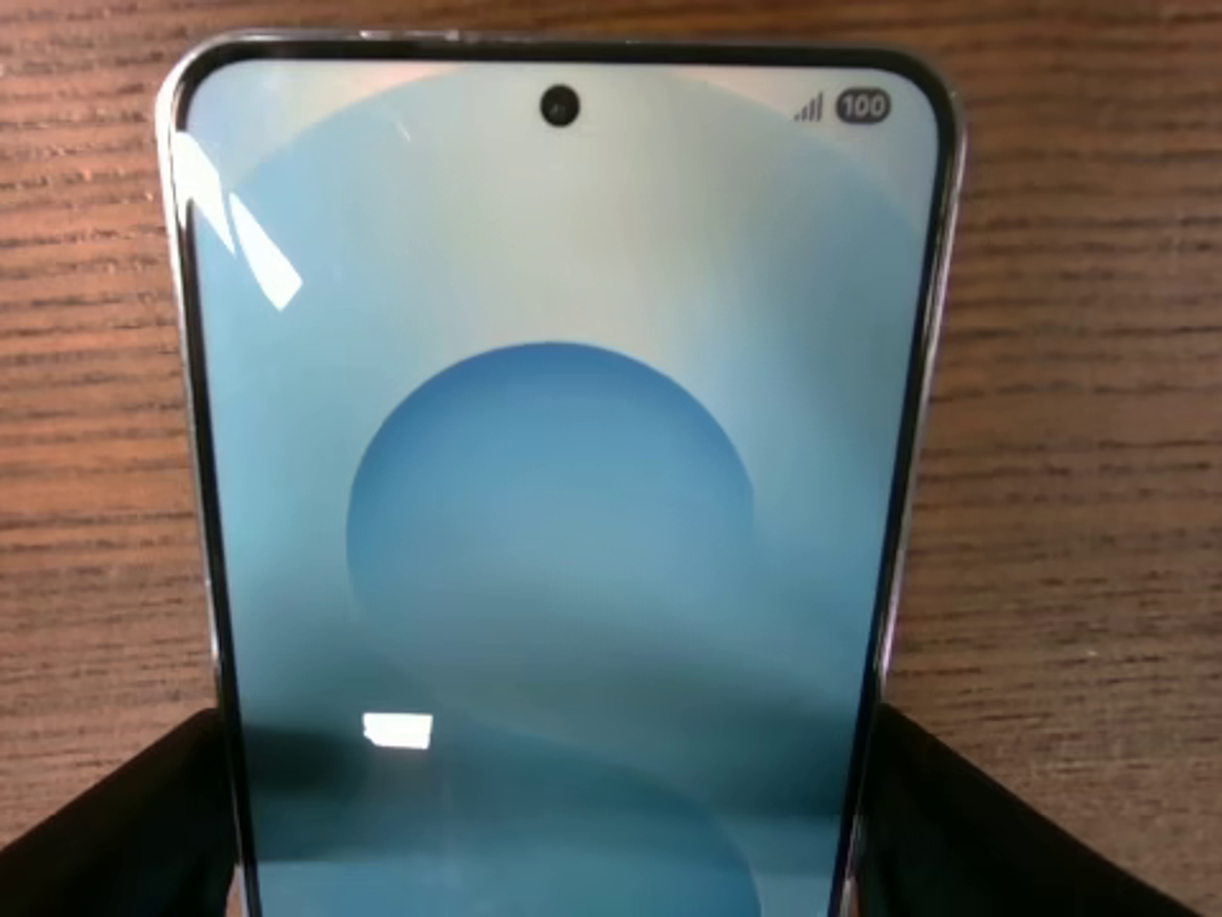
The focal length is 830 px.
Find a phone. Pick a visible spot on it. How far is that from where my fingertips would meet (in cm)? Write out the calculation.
Where the fingertips would meet: at (539, 752), depth: about 9.5 cm
Phone: at (558, 258), depth: about 7.4 cm
Ahead = object depth - fingertip depth = 7.4 - 9.5 = -2.1 cm
Right of the fingertips: about 0.2 cm
Down from the fingertips: about -5.2 cm
Distance = sqrt(ahead^2 + right^2 + down^2) = sqrt((-2.1)^2 + 0.2^2 + (-5.2)^2) = 5.6 cm
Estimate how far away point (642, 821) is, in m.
0.09
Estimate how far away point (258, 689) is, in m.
0.09
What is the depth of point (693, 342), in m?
0.08
